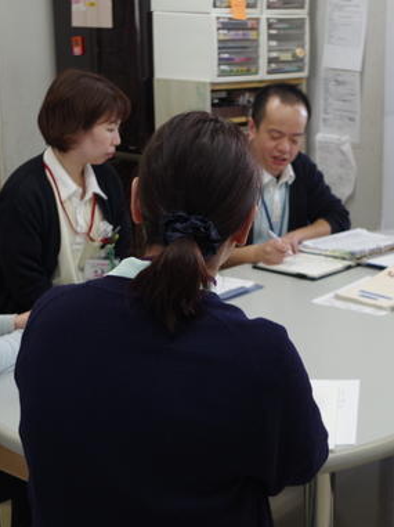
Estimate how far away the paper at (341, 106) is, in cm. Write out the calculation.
Endpoints: (357, 72), (354, 144)
Real span ≈ 30.8 cm
Apparent span = √((357 - 354)² + (144 - 72)²) = 72 px
Focal length ≈ 900 px
Depth = focal length × real span / apparent span = 900 × 30.8 / 72 = 385.0 cm
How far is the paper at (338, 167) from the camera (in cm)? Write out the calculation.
Endpoints: (330, 133), (344, 203)
Real span ≈ 31.0 cm
Apparent span = √((344 - 330)² + (203 - 133)²) = 71 px
Depth = focal length × real span / apparent span = 900 × 31.0 / 71 = 393.0 cm
